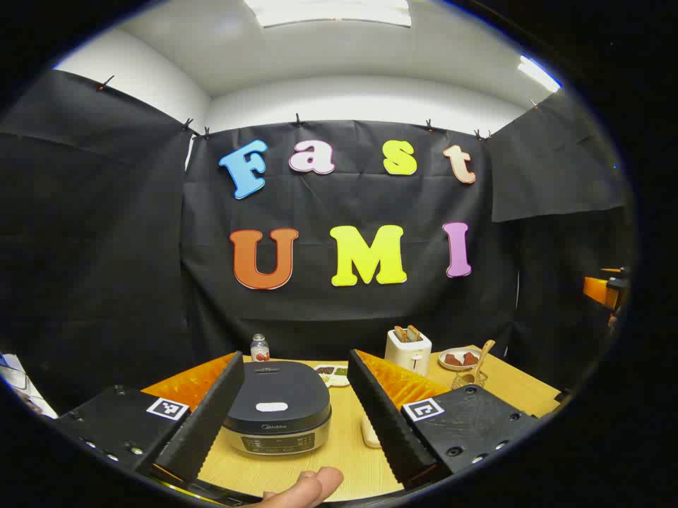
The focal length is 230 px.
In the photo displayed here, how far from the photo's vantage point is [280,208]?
1.010 m

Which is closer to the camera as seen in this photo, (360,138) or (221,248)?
(221,248)

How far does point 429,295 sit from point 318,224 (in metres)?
0.650

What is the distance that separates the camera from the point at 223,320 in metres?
0.916

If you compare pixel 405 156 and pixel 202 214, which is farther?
pixel 405 156

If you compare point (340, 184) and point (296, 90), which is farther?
point (296, 90)

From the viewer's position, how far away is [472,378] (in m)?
0.442

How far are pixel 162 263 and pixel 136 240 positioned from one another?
17.6cm

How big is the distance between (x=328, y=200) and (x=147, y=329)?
1063mm

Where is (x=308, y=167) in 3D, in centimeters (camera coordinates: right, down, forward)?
(-14.0, -48.8, 103.8)

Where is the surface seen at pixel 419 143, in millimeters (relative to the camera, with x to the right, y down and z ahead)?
(498, -720, 1110)

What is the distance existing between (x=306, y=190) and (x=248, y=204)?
29.4cm

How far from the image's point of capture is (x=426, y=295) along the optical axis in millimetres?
999

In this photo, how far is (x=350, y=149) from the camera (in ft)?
3.495

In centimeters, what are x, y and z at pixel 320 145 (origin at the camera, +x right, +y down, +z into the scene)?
(-7.4, -64.2, 105.2)

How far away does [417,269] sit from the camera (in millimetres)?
1017

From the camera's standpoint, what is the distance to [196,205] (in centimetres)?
92.2

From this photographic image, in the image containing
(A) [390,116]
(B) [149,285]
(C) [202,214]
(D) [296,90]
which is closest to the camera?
(B) [149,285]

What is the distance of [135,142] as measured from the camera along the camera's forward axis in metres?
0.570

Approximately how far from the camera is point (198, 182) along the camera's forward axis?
3.080 ft

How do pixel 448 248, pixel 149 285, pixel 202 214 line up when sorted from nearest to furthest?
pixel 149 285 → pixel 202 214 → pixel 448 248

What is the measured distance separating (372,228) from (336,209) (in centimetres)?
19.6

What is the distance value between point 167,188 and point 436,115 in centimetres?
174.3
